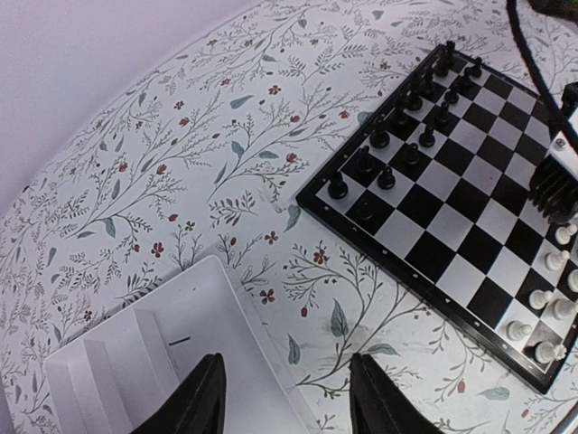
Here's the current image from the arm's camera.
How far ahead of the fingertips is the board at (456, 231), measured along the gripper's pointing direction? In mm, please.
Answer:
138mm forward.
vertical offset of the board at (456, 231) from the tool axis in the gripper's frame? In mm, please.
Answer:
Go 25mm down.
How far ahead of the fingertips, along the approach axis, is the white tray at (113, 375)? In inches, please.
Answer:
3.9in or so.
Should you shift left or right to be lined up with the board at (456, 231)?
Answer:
That's right.
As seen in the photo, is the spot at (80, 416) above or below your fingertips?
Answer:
In the photo, the spot at (80, 416) is below the fingertips.
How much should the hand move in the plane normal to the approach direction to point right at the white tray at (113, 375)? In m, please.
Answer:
Move 0.185m left and 0.182m down.
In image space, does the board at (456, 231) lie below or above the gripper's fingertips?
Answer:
In the photo, the board at (456, 231) is above the gripper's fingertips.
